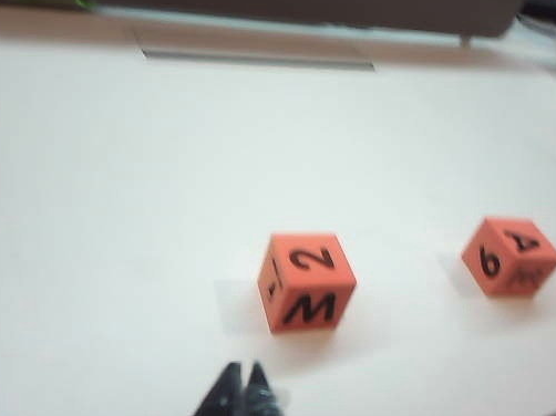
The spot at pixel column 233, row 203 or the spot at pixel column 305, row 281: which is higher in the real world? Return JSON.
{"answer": "spot at pixel column 305, row 281"}
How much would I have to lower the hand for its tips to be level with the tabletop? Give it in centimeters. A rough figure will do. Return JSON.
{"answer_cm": 20}
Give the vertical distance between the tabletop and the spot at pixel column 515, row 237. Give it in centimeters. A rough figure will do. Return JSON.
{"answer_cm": 5}
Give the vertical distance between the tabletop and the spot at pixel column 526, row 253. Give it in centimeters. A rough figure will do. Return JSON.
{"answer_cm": 5}
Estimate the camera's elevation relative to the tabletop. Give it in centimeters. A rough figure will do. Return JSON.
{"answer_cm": 29}
